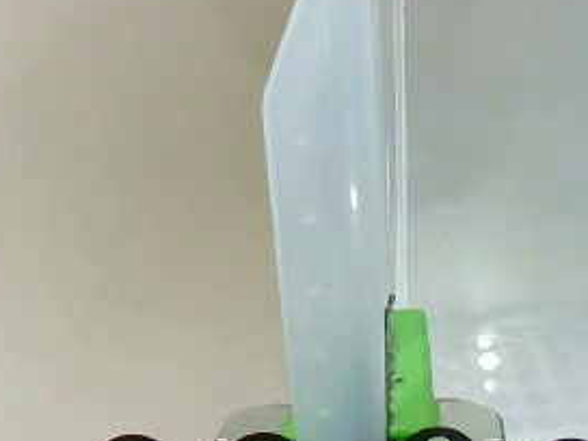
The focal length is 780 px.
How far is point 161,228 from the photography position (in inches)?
10.47

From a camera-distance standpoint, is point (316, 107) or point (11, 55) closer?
point (316, 107)

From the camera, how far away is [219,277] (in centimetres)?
27.0

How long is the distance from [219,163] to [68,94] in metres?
0.056

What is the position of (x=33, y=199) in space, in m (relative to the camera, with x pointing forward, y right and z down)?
(0.277, -0.095, -0.006)

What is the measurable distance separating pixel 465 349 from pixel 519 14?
4.43 inches

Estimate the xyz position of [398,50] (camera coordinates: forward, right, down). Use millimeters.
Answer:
(208, 28, -46)

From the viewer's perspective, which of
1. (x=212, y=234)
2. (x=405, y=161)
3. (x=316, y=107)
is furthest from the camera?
(x=212, y=234)

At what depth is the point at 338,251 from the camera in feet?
0.344

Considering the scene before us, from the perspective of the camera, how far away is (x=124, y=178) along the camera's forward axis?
0.260 meters

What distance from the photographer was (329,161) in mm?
101

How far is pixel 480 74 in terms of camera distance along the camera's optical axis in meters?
0.207

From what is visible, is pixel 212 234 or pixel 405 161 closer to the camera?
pixel 405 161

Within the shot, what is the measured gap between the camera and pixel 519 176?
22.1 centimetres

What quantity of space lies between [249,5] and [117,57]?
48 millimetres

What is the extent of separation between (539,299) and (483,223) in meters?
0.034

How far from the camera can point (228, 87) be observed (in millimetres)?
234

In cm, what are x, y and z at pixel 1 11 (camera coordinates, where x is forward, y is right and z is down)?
(24.3, -9.9, -6.8)

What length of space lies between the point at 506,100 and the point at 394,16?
0.128 ft

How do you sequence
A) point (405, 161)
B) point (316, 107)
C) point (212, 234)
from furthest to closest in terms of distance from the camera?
1. point (212, 234)
2. point (405, 161)
3. point (316, 107)

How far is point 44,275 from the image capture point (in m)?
0.293

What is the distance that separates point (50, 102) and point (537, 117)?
157mm

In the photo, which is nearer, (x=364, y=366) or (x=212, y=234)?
(x=364, y=366)
